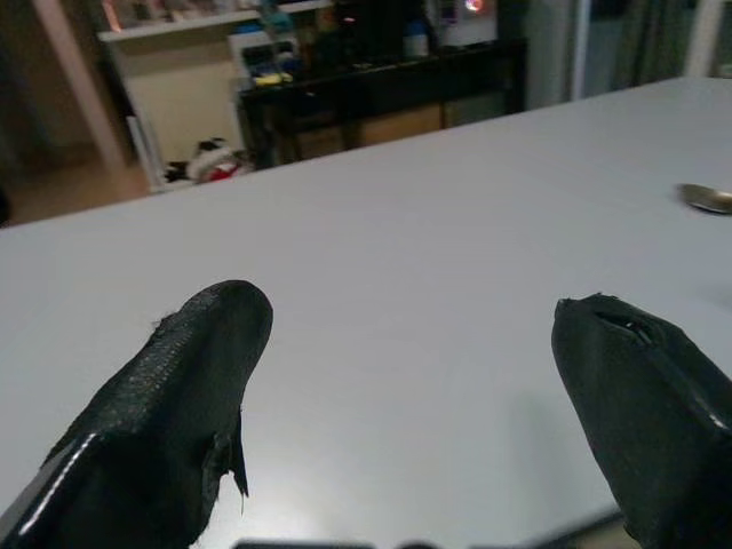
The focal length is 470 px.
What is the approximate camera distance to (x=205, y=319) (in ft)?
0.25

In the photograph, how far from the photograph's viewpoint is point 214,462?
0.07m

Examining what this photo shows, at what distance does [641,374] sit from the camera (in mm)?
73

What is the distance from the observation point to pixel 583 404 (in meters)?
0.09

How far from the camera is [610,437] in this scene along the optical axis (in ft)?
0.26

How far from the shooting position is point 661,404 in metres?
0.07

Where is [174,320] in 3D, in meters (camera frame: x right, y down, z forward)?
(-0.032, 0.008, 0.077)

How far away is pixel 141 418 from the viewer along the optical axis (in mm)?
59

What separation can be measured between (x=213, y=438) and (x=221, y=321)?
18 millimetres

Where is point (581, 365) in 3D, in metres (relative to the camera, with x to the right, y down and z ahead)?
(0.040, 0.017, 0.088)

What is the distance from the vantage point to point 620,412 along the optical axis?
0.08m

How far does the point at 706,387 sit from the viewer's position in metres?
0.06

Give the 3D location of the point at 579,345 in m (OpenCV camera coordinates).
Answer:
(0.040, 0.014, 0.089)
